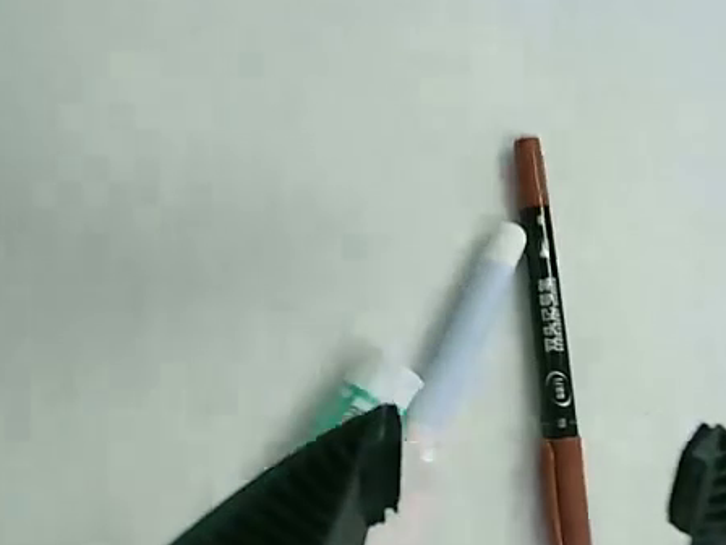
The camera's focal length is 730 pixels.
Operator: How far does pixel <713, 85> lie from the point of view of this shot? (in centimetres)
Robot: 26.8 centimetres
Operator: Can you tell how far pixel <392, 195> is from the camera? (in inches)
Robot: 9.6 inches
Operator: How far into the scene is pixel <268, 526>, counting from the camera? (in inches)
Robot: 4.0 inches
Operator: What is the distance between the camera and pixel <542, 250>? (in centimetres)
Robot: 23.6 centimetres
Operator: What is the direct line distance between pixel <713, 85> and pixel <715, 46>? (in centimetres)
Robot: 1.6 centimetres
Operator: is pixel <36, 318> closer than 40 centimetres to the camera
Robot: yes
